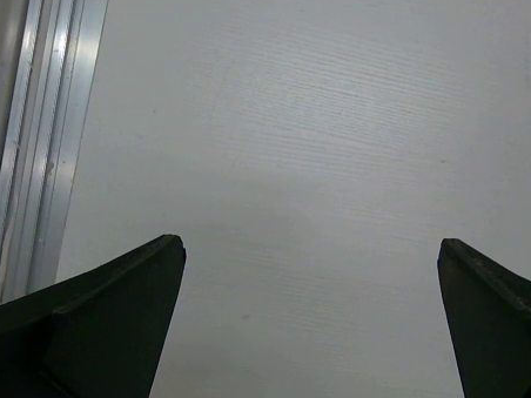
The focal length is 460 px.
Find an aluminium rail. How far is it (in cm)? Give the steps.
Pixel: (58, 86)
Opposite edges: (12, 103), (85, 116)
Size in pixels = sqrt((85 - 12)^2 + (116 - 103)^2) = 74 px
Physical size: about 5.8 cm
Distance = focal length * physical size / size in pixels = 460 * 5.8 / 74 = 36.1 cm
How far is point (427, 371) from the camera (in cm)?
40.5
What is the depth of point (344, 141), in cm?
39.7
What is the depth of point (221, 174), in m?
0.383
